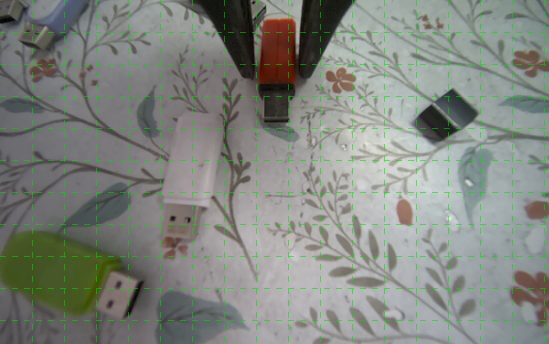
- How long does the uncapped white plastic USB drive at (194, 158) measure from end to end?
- 2 inches
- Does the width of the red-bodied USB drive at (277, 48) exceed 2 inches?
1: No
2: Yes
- 1
